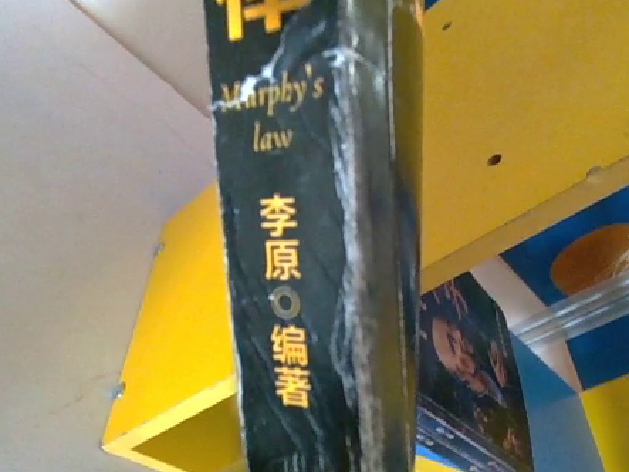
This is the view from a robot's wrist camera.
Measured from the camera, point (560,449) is 49.8 cm away.
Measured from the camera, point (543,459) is 45.2 cm away.
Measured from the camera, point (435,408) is 29.8 cm away.
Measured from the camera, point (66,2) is 52.1 cm away.
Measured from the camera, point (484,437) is 32.9 cm away.
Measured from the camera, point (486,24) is 30.2 cm away.
